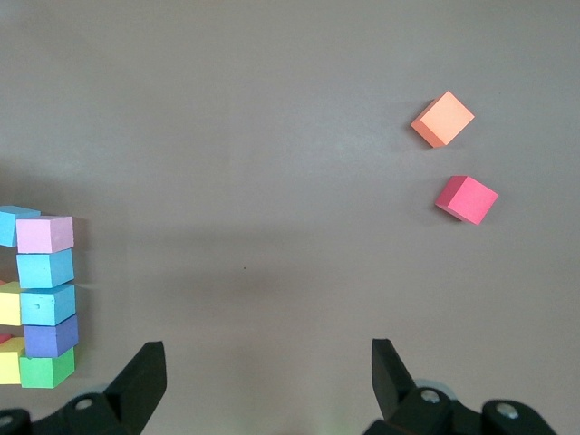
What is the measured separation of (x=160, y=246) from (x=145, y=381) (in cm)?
56.5

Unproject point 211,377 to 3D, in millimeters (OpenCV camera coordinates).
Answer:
(-159, 312, 687)

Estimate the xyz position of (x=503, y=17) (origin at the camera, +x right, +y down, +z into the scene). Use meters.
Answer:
(0.354, -0.338, 0.583)

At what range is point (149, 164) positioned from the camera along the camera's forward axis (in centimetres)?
64.1

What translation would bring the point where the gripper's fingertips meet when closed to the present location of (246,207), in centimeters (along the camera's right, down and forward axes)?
(-7.4, -8.0, 47.9)

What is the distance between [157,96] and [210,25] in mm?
155

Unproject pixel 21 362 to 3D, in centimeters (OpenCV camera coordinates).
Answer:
(-49.7, 26.4, 63.8)

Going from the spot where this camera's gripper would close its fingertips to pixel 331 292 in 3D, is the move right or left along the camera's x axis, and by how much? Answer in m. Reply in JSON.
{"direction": "right", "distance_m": 0.083}

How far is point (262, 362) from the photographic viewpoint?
2.224 feet

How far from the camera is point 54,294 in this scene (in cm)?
62.4

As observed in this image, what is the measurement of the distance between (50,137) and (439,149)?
0.708 metres

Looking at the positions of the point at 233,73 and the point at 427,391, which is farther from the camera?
the point at 233,73

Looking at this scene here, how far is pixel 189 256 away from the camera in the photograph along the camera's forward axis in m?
0.659

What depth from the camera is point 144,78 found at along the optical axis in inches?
24.51

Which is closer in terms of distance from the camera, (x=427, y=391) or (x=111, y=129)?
(x=427, y=391)

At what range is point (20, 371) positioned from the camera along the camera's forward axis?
2.099ft

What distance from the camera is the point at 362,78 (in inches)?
23.82

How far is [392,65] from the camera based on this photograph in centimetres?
60.0

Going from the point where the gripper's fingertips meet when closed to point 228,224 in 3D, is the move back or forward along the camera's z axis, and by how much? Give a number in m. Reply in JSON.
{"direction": "forward", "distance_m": 0.484}

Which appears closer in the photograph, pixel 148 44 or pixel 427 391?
pixel 427 391

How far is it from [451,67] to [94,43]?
628 millimetres

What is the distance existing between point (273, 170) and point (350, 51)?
24.5cm

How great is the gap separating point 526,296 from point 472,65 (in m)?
0.425

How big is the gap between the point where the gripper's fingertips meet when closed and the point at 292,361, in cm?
55.4

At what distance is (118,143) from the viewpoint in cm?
63.9
